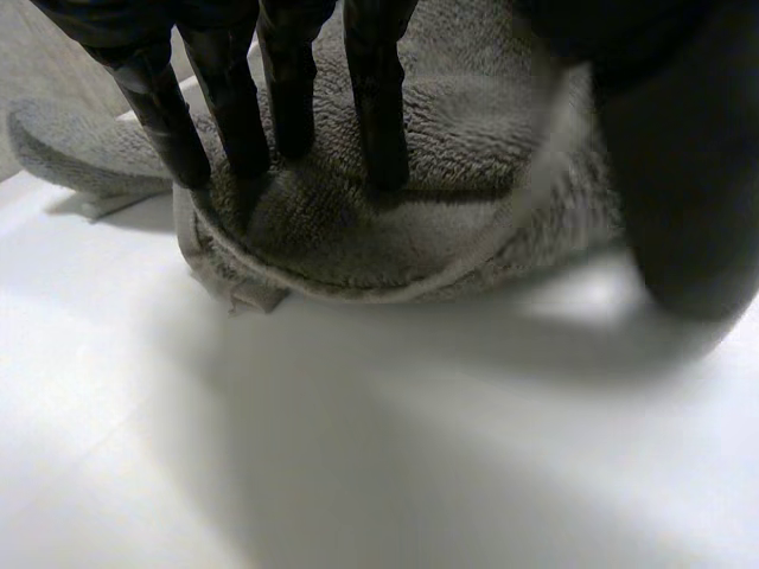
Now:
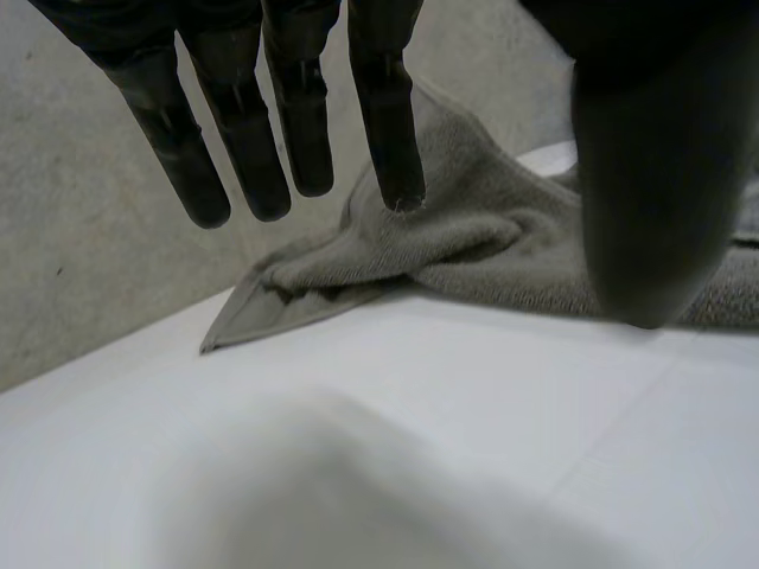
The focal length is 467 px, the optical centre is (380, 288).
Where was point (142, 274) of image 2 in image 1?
out of view
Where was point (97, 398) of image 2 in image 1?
out of view
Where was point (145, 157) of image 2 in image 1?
out of view
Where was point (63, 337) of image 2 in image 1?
out of view
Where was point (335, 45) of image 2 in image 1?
out of view
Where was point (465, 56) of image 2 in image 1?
out of view
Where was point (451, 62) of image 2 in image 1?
out of view
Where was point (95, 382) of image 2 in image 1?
out of view
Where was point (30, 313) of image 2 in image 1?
out of view
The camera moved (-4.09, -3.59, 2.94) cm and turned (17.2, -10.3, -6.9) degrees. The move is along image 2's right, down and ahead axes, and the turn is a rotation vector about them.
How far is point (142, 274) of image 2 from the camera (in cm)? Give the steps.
Match in image 1: out of view, so can't triangulate
Depth by eye ≈ 57.0 cm
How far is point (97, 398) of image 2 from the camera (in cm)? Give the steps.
Match in image 1: out of view, so can't triangulate
Depth by eye ≈ 39.8 cm
